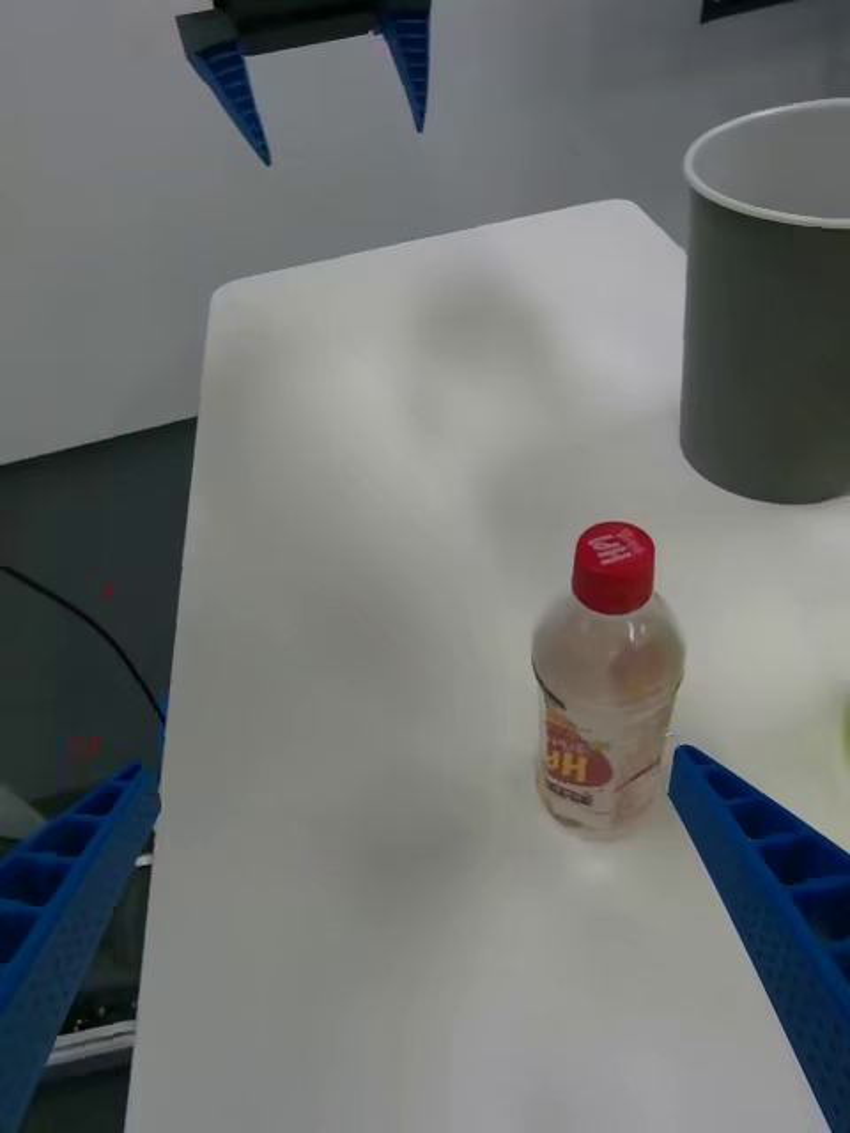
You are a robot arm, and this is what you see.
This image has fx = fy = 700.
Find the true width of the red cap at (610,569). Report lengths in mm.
29 mm.
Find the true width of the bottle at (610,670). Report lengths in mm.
61 mm.
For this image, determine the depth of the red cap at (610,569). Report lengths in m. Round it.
0.26 m.
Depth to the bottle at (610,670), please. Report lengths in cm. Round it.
29 cm.
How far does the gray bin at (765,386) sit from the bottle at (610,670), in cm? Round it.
31 cm.
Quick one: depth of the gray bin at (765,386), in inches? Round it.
19 in.
